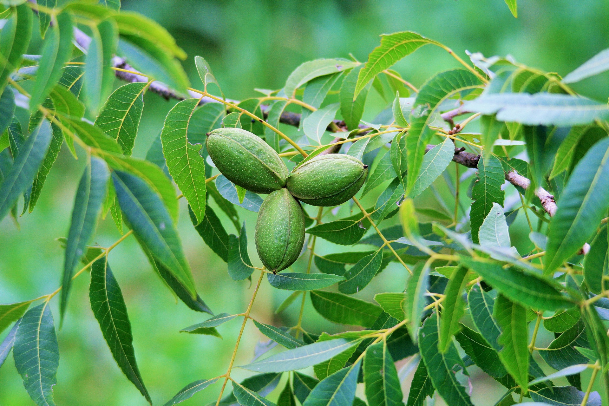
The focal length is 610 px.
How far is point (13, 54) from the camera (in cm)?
33.0
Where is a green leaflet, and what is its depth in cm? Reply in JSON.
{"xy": [83, 219], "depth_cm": 30.8}
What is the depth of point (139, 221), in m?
0.316
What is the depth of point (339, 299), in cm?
47.4
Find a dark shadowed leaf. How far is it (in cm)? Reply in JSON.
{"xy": [114, 321], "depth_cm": 42.3}
